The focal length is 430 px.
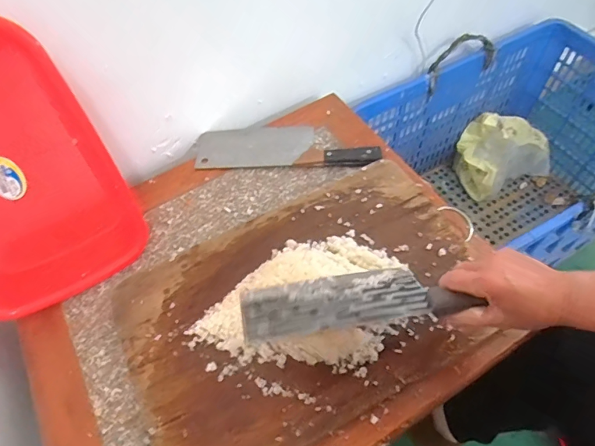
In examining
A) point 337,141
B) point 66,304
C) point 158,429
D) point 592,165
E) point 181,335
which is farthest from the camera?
point 592,165

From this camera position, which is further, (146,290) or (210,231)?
(210,231)

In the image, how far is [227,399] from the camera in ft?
1.530

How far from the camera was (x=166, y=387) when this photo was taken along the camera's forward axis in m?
0.480

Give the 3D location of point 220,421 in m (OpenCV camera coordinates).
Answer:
(-0.082, 0.213, 0.455)

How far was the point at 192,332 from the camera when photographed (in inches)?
19.98

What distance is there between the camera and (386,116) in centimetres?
93.7

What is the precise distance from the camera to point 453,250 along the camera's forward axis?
0.551 metres

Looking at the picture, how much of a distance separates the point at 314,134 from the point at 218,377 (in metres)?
0.419

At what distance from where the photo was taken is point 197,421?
0.457m

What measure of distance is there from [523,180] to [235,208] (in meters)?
0.907

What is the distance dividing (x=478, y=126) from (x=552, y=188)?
284mm

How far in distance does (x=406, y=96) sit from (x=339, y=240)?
0.484m

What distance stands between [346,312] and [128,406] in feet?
0.944

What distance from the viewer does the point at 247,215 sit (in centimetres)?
64.2

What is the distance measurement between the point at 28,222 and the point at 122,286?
0.163m

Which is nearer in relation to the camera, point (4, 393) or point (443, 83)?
point (4, 393)

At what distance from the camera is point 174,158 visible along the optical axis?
0.759m

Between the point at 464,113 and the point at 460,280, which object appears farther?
the point at 464,113

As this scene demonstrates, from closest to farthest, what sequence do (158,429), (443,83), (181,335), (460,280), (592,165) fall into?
(460,280)
(158,429)
(181,335)
(443,83)
(592,165)

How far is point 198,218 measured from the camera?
0.645m

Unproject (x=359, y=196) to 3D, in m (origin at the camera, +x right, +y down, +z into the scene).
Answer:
(0.089, -0.038, 0.609)

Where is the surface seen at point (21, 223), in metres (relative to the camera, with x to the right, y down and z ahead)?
(-0.371, 0.001, 0.570)
